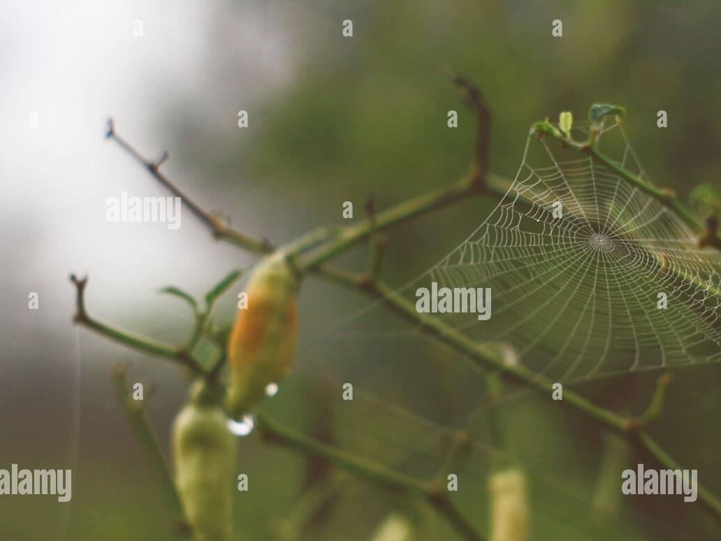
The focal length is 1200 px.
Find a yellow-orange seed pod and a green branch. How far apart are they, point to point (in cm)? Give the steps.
Yellow-orange seed pod: at (205, 468), depth ≈ 25.6 cm
Green branch: at (190, 203), depth ≈ 26.6 cm
Gap across the image ≈ 5.8 cm
Depth gap = 26.6 − 25.6 = 1.0 cm
Straight-line distance = √(gap across the image² + depth gap²) = √(5.8² + 1.0²) = 5.9 cm
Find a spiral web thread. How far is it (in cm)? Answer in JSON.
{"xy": [601, 274], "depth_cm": 33.6}
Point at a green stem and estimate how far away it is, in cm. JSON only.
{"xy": [377, 477], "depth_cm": 29.0}
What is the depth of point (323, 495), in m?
0.35
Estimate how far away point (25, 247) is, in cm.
36.6
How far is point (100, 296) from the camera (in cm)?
32.7
